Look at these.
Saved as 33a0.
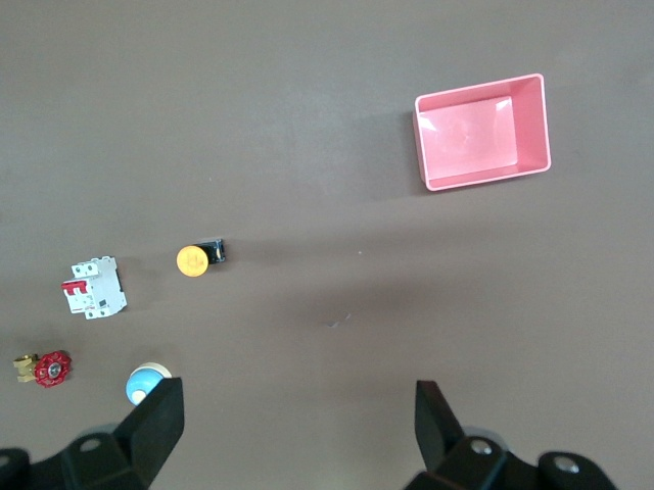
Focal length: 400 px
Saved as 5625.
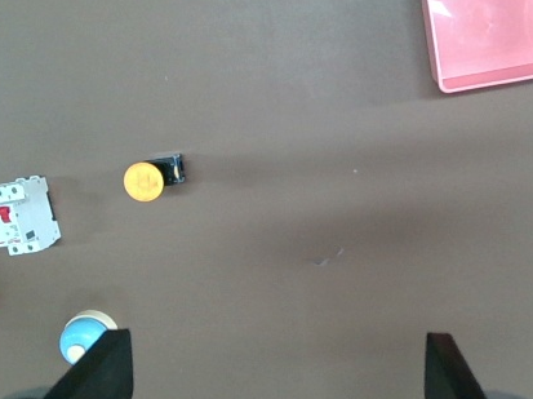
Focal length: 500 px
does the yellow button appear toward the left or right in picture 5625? Left.
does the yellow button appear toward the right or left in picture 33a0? Left.
